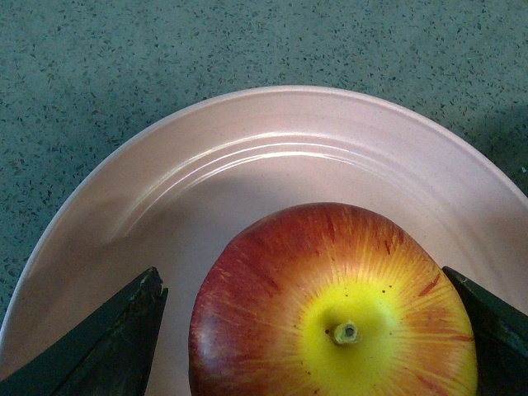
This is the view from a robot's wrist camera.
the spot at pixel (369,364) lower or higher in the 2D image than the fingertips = lower
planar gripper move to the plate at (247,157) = 0.016 m to the left, then 0.013 m up
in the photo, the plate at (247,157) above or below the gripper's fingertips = above
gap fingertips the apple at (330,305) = 0.029 m
